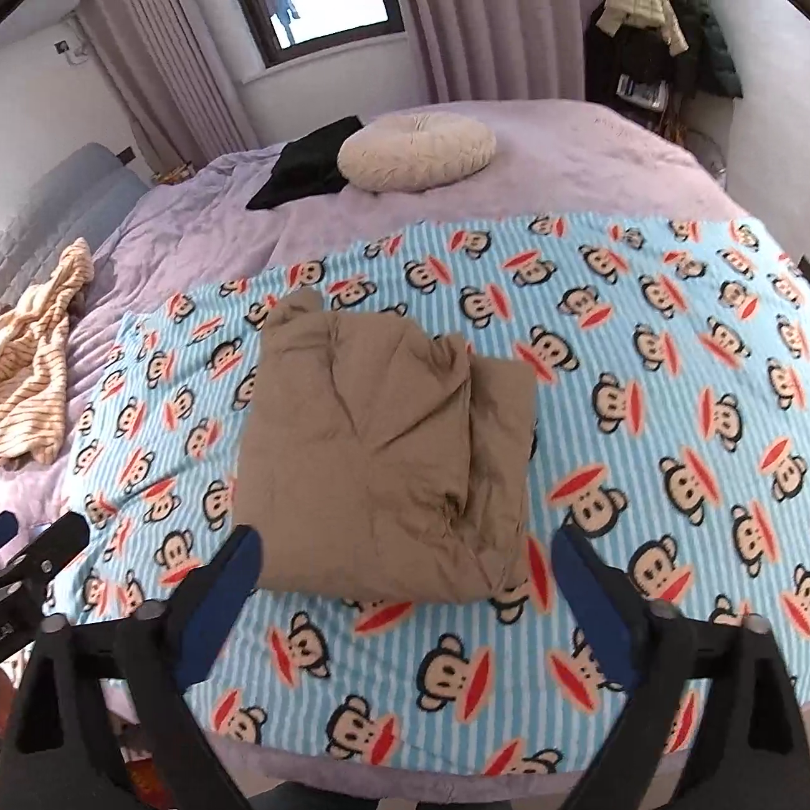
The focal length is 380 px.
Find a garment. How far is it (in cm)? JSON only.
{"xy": [378, 449], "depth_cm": 32.6}
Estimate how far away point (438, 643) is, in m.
0.322
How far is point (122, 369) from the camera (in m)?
0.629
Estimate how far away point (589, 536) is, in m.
0.341
